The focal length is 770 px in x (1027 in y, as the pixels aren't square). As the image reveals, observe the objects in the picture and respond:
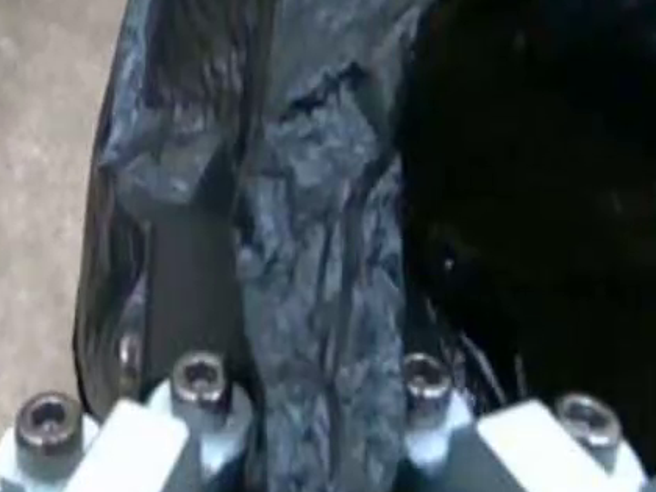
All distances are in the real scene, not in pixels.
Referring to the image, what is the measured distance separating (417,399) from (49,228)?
496mm

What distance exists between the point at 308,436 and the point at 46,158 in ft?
1.756

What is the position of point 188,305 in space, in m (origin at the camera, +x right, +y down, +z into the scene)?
(-0.020, 0.006, 0.109)

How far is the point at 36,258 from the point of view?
0.529m

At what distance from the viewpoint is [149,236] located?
121mm

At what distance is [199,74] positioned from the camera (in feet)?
0.437

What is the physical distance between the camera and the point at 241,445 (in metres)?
0.095

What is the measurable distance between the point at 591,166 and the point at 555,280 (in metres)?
0.029

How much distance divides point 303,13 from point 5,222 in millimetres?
483

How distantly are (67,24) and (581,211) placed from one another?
54.0 cm

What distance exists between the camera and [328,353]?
0.097 m

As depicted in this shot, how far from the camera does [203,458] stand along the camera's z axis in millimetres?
93

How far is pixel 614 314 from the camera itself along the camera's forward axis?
0.251 m

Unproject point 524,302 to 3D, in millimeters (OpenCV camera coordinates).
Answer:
(58, 13, 248)

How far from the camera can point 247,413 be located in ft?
0.321

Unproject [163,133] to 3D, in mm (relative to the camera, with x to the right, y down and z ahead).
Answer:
(-29, -15, 132)

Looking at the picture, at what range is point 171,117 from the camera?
0.133 m
